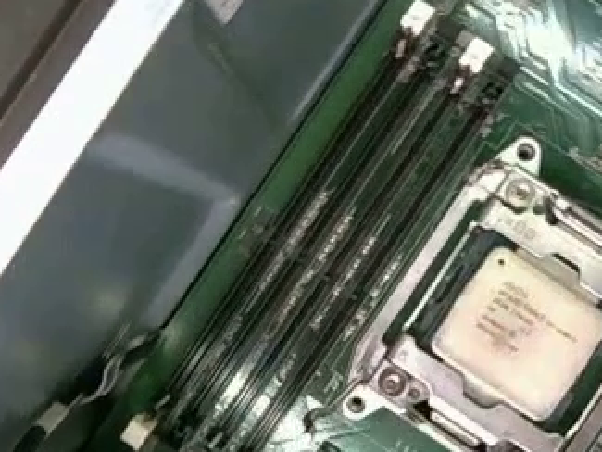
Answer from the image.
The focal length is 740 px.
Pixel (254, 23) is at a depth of 0.146 m.
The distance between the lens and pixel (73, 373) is 0.186 m.
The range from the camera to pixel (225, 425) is 0.227 m.
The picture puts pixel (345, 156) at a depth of 0.227 m.
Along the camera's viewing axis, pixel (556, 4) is 0.226 m out.
